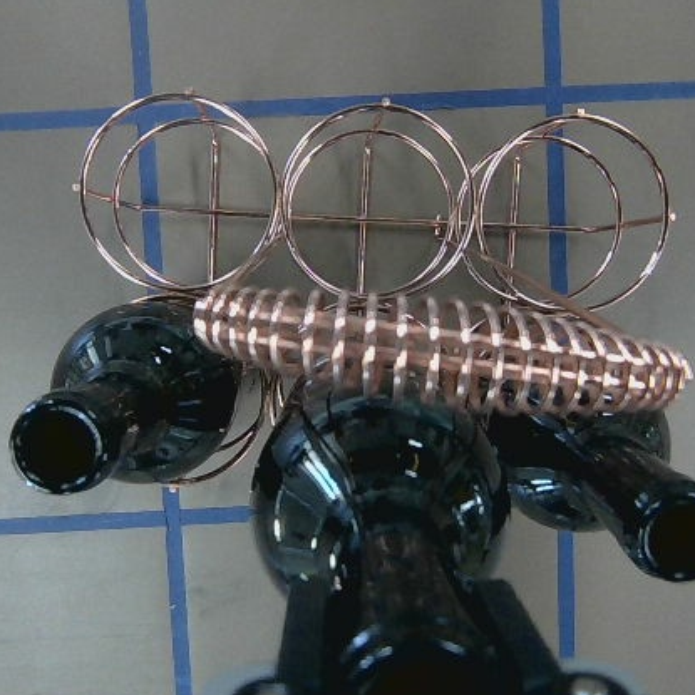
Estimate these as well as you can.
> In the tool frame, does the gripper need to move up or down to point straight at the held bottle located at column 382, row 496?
Up
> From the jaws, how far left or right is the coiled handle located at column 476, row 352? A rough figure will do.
Right by 11mm
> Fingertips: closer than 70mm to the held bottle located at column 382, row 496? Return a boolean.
True
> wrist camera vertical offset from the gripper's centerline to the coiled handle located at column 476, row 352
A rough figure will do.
Up by 59mm
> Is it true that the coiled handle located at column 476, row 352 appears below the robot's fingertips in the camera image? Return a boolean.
False
